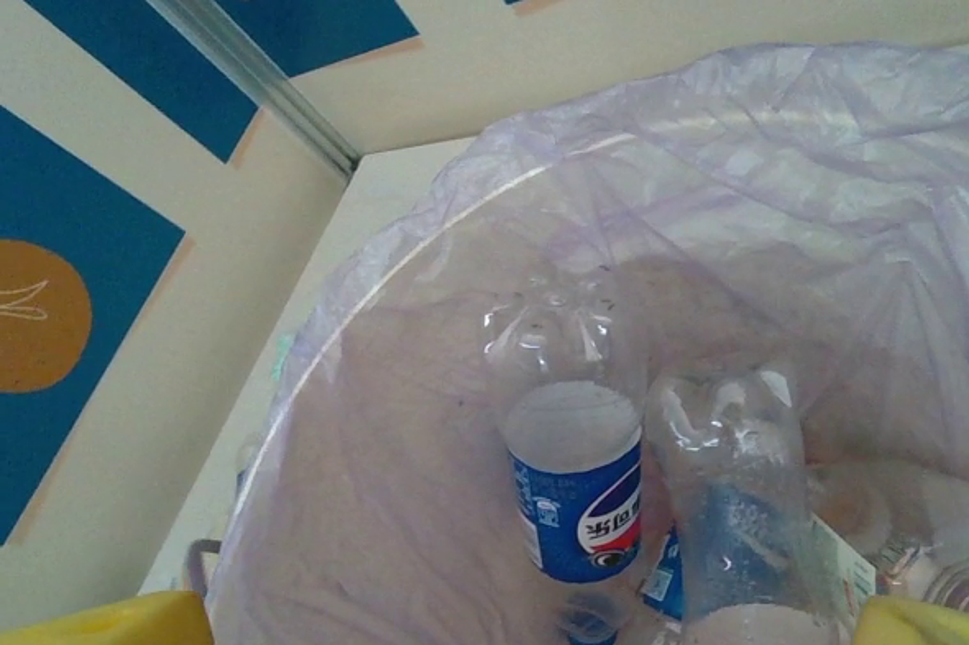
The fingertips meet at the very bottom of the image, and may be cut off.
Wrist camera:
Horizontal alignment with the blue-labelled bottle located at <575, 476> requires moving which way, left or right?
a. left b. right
b
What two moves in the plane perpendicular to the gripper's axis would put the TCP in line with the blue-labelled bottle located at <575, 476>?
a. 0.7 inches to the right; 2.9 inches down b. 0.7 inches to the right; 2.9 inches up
a
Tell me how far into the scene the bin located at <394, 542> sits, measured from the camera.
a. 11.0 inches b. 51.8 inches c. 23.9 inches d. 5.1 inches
a
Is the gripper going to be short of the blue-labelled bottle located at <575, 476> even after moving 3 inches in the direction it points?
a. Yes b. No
a
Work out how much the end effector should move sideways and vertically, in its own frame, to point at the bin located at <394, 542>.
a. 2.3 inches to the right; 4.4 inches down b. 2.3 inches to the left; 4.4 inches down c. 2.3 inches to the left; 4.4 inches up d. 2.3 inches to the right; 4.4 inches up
b
